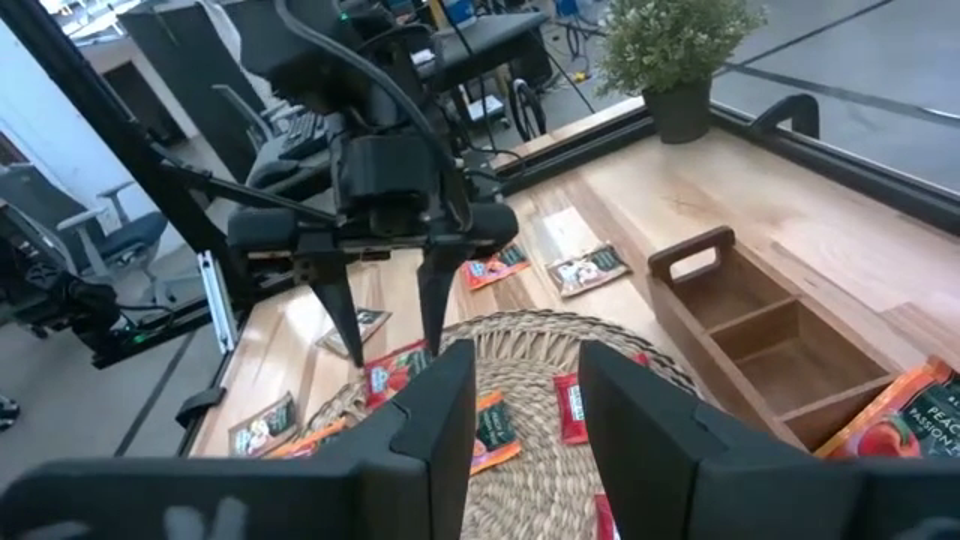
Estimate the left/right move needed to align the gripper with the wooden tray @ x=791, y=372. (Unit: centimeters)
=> 19.6 cm right
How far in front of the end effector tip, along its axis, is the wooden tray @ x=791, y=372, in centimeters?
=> 18.3 cm
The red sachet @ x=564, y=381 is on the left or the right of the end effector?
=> right
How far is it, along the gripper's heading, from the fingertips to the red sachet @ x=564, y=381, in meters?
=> 0.240 m
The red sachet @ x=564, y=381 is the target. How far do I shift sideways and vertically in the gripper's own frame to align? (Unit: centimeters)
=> 5.6 cm right / 16.5 cm down
